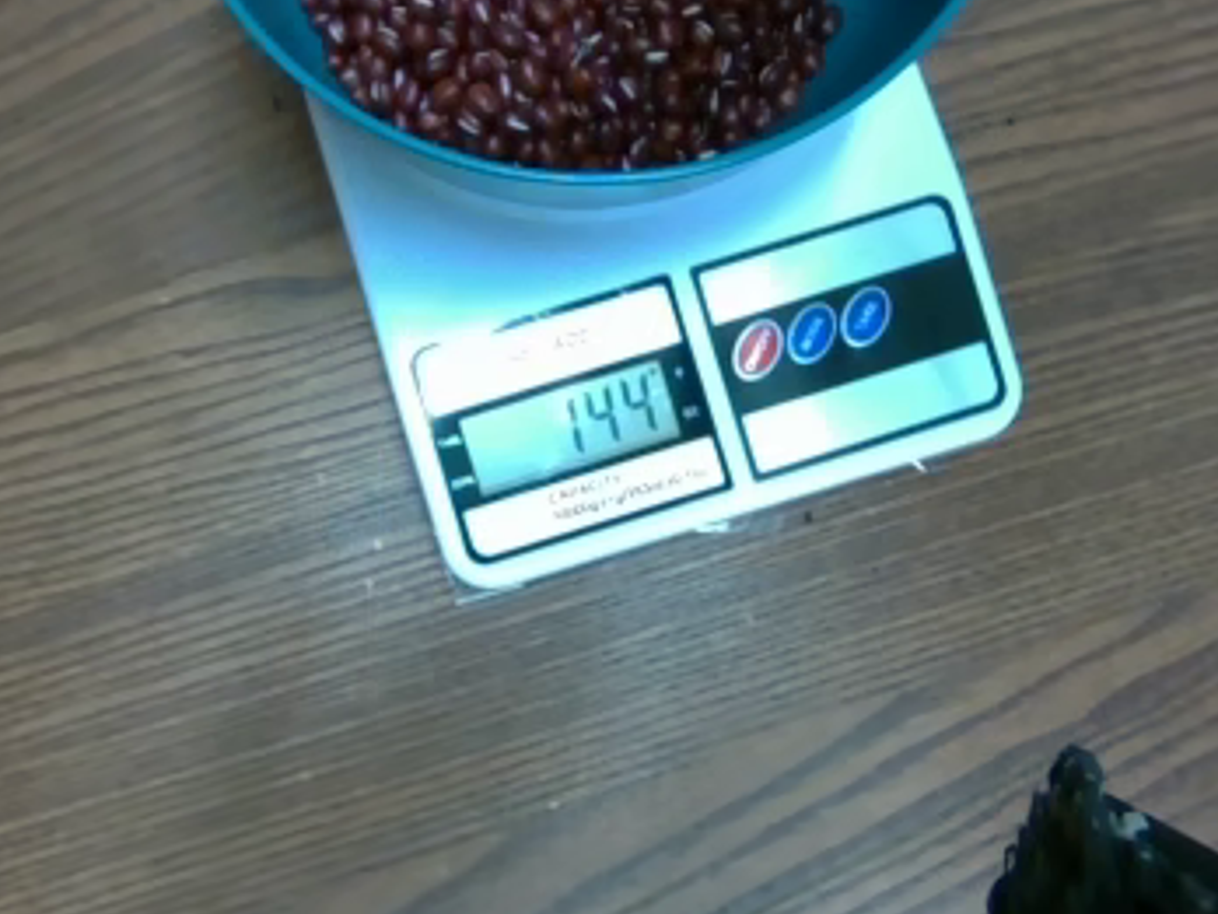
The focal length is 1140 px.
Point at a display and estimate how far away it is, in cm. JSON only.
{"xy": [596, 418], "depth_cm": 28.3}
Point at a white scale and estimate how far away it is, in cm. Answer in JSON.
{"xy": [719, 348], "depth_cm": 28.4}
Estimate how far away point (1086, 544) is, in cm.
29.4
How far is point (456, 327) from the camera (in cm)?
28.4
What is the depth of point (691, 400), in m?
0.284
